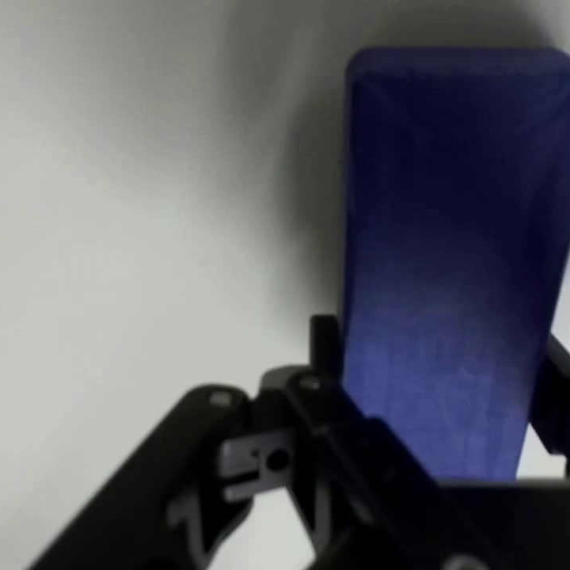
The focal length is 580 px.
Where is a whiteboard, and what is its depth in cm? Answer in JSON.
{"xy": [43, 276], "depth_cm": 18.2}
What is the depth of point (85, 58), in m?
0.15
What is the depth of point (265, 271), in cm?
17.9
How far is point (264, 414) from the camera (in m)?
0.12
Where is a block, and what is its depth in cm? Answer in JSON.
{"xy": [461, 238], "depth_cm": 12.9}
